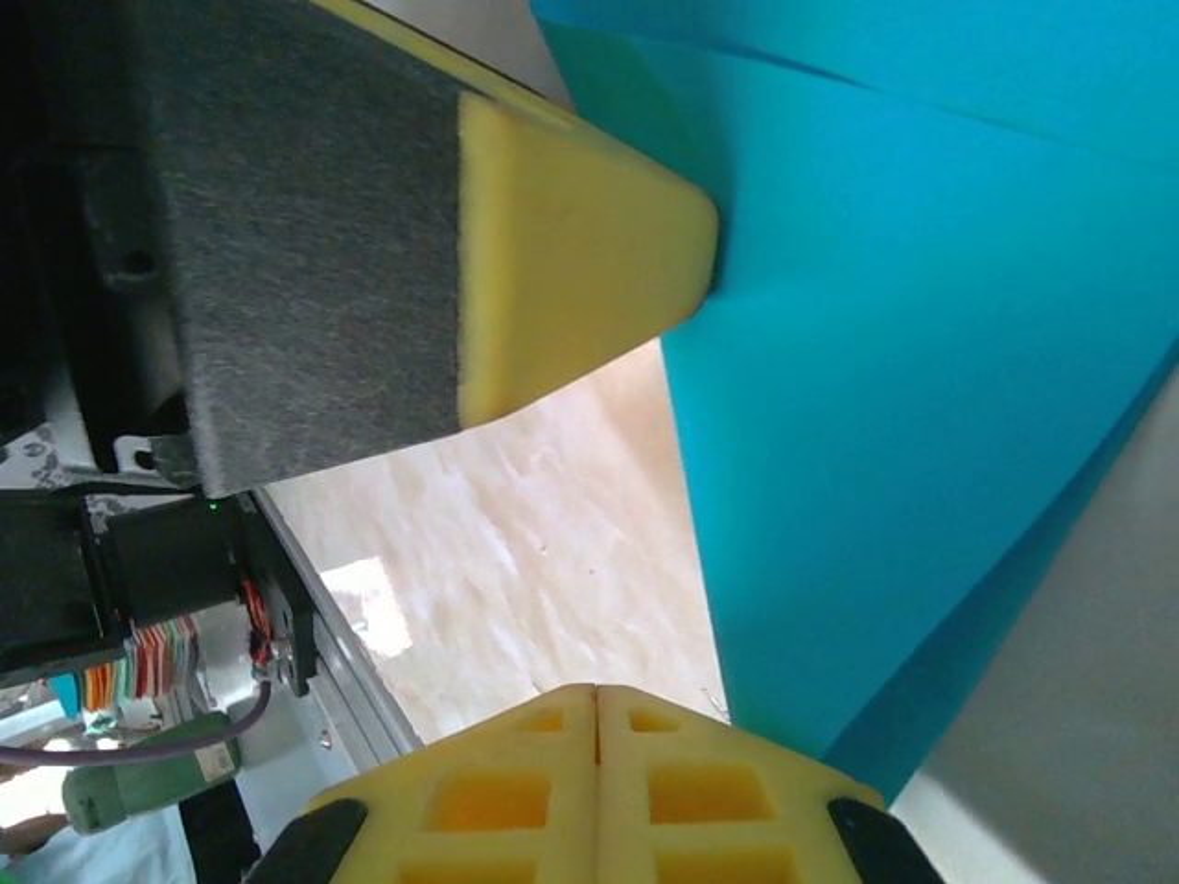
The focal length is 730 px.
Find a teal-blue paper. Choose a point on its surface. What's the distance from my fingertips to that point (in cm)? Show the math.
Where the fingertips would meet: pixel (594, 723), depth ≈ 9.3 cm
Teal-blue paper: pixel (940, 317), depth ≈ 7.5 cm
Ahead = object depth − fingertip depth = 7.5 − 9.3 = -1.8 cm
Right of the fingertips ≈ 3.6 cm
Down from the fingertips ≈ -4.9 cm
Total distance = √(ahead² + right² + down²) = √((-1.8)² + 3.6² + (-4.9)²) = 6.3 cm
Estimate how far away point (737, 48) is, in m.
0.088
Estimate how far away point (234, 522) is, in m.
0.389
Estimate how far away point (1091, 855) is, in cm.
7.6
